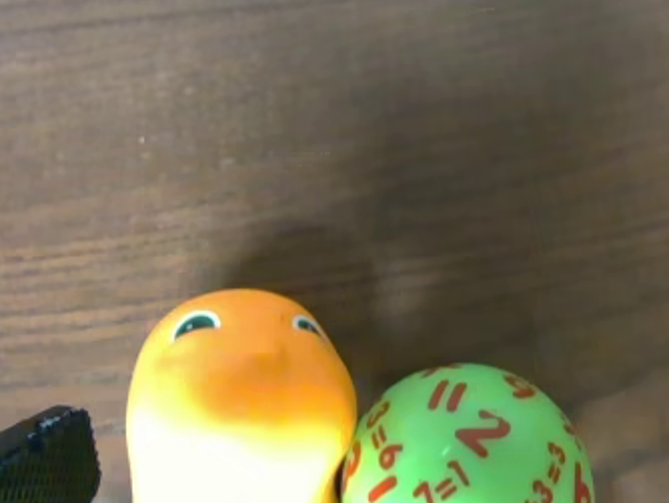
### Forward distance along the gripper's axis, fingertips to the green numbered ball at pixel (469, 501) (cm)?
3.5 cm

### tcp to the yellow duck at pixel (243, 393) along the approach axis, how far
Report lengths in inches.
2.0 in

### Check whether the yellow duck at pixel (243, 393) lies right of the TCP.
no

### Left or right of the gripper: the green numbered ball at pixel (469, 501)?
right

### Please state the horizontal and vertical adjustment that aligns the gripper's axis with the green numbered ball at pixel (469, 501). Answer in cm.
1.7 cm to the right, 4.4 cm down

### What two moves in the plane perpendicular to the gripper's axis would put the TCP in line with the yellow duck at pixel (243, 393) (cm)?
3.6 cm to the left, 2.8 cm down

